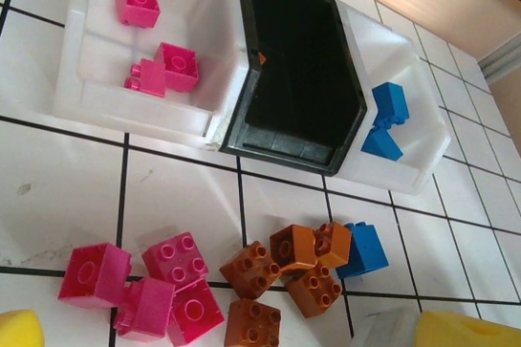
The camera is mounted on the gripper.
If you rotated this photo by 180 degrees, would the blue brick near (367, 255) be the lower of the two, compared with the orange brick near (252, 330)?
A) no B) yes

B

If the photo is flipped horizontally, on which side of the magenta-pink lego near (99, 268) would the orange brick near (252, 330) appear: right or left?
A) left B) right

A

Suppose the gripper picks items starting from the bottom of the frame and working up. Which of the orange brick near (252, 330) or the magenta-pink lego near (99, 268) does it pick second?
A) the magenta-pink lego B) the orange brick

A

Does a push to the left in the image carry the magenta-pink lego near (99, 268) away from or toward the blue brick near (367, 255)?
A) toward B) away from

B

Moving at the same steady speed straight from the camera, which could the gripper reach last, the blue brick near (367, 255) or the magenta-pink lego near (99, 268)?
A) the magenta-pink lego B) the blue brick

B

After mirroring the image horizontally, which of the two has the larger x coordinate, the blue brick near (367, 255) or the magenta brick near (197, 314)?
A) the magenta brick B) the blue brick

A

